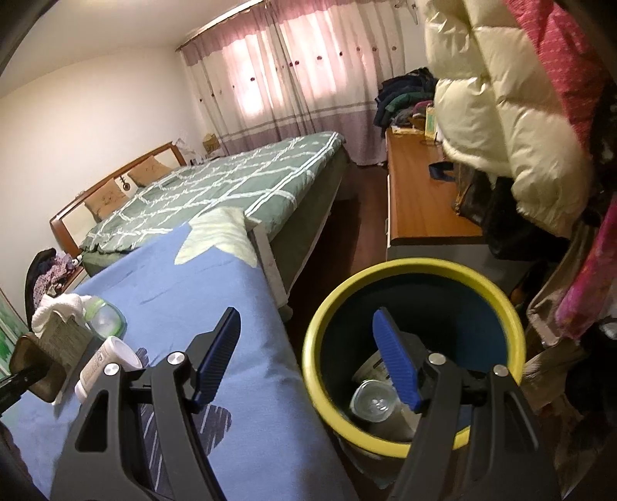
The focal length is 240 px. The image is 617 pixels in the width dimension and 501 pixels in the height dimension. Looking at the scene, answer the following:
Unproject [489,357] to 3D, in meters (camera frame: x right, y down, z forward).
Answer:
(0.215, 0.124, 0.194)

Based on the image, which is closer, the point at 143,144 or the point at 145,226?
the point at 145,226

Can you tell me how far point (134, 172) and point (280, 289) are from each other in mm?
2566

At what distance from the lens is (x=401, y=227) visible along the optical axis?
56.9 cm

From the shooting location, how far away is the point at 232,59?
2.268 meters

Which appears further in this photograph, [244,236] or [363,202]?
[363,202]

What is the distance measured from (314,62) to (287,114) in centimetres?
77.8

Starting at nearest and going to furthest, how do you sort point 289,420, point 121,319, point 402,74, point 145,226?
point 289,420 < point 121,319 < point 145,226 < point 402,74

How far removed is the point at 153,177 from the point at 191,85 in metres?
1.706

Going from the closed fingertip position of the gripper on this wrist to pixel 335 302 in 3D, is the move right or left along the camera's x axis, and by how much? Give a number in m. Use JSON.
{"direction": "right", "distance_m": 0.033}

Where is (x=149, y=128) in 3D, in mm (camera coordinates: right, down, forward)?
(-1978, -1560, 2210)

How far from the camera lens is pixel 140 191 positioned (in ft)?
6.272

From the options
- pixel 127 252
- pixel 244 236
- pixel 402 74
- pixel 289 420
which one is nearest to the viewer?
pixel 289 420

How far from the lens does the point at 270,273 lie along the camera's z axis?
1.764ft

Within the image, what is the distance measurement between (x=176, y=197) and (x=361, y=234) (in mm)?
1450

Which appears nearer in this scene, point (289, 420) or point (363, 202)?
point (289, 420)

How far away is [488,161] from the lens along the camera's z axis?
210mm

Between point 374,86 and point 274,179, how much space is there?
78.36 inches

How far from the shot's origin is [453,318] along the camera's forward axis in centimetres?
27.0

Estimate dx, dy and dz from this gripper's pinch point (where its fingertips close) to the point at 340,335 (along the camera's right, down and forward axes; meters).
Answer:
(0.042, 0.067, 0.152)

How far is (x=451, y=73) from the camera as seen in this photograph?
0.192 metres

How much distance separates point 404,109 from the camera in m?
1.649

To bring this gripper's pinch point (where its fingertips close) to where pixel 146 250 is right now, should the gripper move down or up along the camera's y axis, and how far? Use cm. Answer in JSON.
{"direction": "up", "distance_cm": 3.9}

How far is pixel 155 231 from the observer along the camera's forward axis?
1.058 meters

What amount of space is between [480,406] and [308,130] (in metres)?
3.066

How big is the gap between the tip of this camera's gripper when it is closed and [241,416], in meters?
0.094

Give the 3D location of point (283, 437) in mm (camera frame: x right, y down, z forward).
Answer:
(-15, 122, 120)
